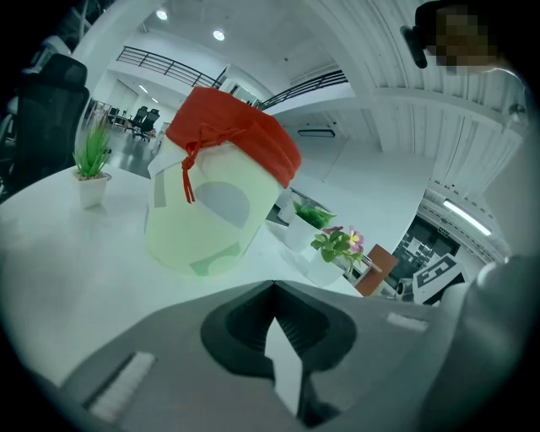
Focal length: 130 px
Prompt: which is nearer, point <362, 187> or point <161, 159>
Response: Looks like point <161, 159>.

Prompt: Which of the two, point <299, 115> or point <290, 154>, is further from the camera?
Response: Point <299, 115> is further.

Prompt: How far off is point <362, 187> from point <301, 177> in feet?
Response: About 4.9 ft apart.

